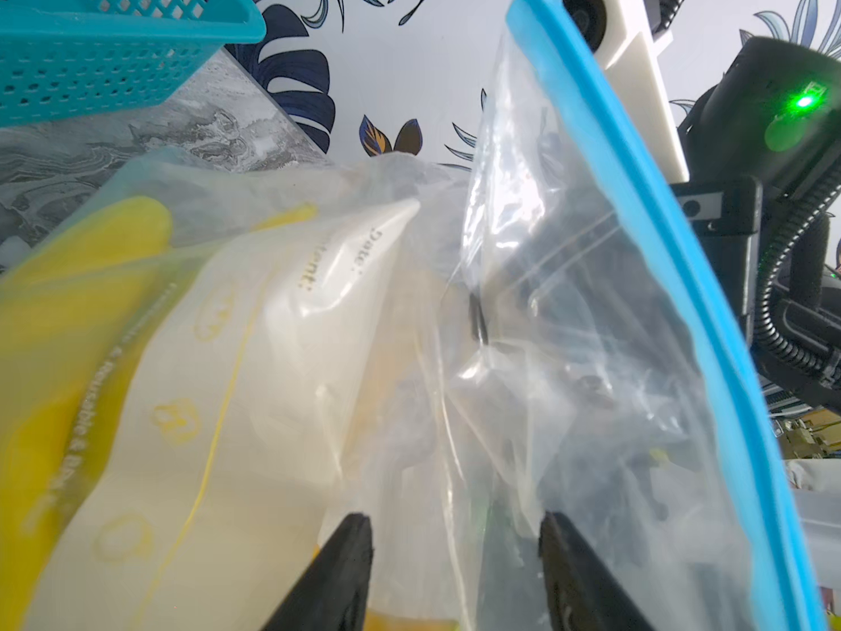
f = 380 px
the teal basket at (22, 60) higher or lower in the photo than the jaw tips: higher
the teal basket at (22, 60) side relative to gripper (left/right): left
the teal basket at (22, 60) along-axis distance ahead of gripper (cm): 16.4
